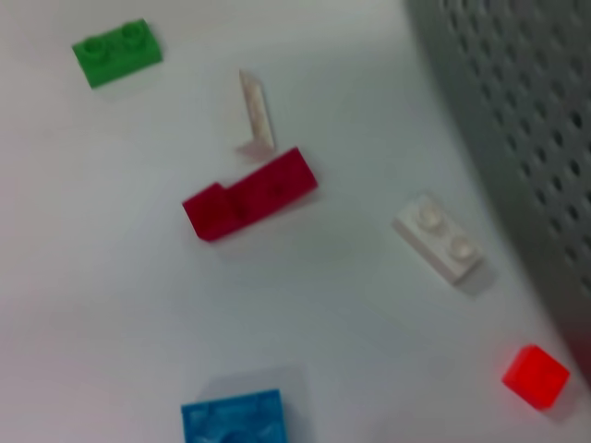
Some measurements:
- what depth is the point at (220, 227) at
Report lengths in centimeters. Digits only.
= 20.2
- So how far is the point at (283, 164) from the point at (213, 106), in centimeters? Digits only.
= 4.2
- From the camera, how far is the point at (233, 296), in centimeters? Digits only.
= 20.0
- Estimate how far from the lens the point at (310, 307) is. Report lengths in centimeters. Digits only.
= 20.1
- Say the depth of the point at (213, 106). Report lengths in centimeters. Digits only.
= 22.7
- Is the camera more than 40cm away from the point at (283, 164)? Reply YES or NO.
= NO.
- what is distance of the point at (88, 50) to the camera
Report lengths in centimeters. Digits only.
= 22.2
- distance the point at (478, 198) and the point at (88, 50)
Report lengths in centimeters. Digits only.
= 16.4
